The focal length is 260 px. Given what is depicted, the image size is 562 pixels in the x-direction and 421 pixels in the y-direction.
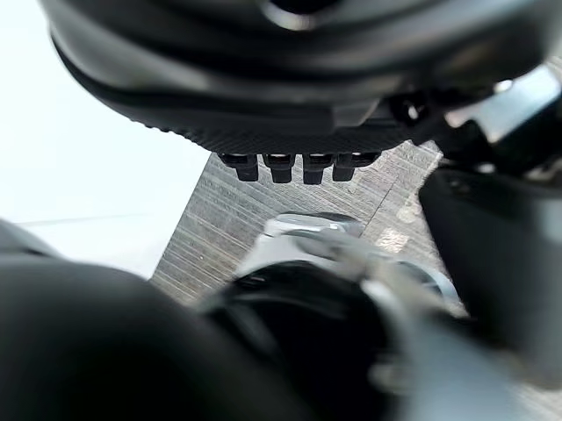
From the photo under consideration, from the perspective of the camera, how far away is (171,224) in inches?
25.65

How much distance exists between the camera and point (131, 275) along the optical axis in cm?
7.4

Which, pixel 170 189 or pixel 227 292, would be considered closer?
pixel 227 292

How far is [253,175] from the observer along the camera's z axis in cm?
14.5

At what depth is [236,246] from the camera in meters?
0.64

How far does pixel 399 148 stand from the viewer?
57.4 cm

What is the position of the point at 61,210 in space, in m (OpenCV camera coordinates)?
(-0.327, -0.019, 0.365)

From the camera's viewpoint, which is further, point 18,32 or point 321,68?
point 18,32

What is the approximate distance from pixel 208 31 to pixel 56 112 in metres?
0.38

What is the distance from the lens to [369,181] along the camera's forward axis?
0.59m

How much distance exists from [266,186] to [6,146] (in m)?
0.42

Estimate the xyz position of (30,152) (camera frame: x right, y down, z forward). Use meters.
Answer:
(-0.297, -0.082, 0.290)

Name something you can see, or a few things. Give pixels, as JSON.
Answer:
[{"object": "grey floor", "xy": [219, 228]}]

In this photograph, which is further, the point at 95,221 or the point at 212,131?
the point at 95,221

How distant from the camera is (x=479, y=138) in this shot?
0.147ft

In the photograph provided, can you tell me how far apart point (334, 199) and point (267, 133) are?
557 millimetres

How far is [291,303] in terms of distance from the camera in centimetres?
6.5

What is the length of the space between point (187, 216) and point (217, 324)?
24.20 inches
